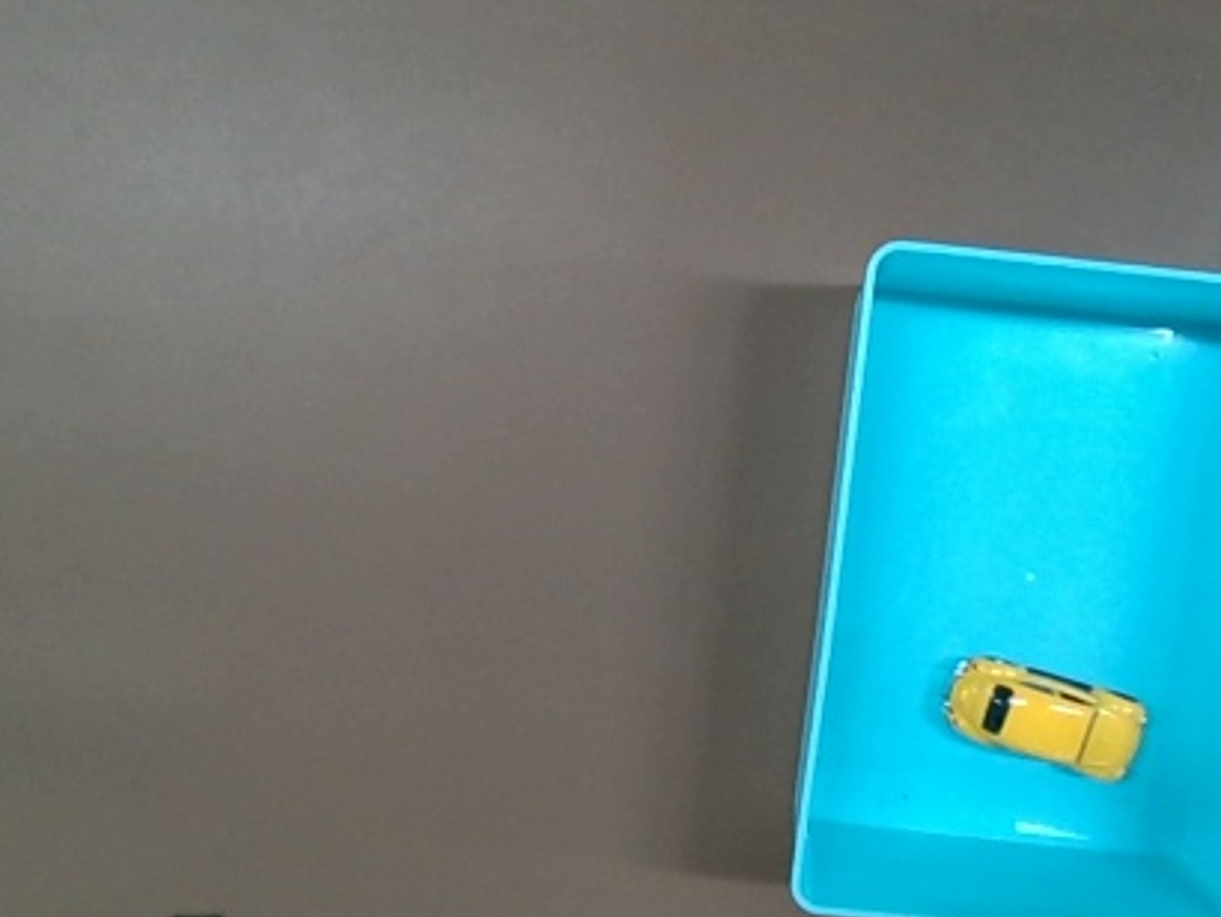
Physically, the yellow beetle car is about 4 inches in length.
